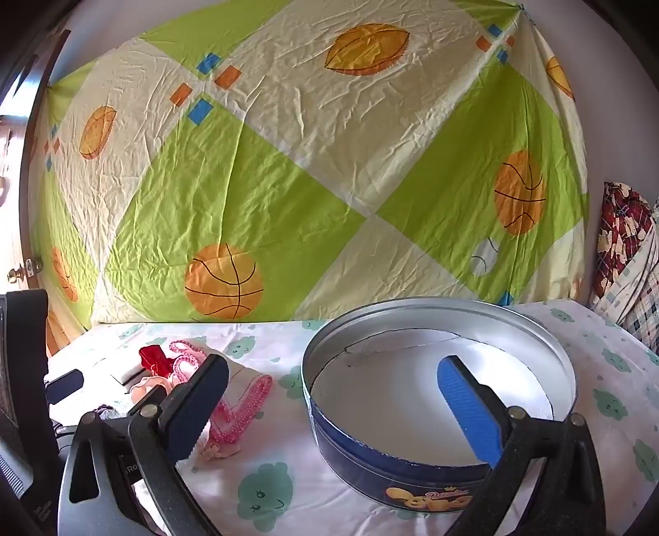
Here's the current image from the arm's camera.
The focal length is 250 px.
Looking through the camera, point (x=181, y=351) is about 20.9 cm away.
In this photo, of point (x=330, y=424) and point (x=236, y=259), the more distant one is point (x=236, y=259).
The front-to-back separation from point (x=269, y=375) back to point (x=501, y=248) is 10.6 cm.
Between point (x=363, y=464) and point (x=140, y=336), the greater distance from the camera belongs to point (x=140, y=336).
